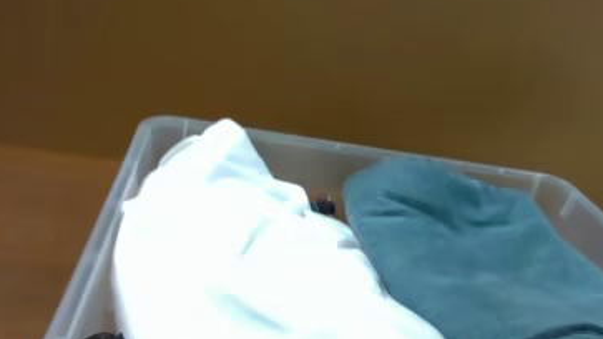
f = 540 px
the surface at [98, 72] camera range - 59.1 cm
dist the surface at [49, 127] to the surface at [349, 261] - 41.1 cm
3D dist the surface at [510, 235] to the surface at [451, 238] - 6.5 cm
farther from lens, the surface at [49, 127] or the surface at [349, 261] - the surface at [49, 127]
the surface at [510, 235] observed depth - 40.1 cm
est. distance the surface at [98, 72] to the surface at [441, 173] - 37.3 cm
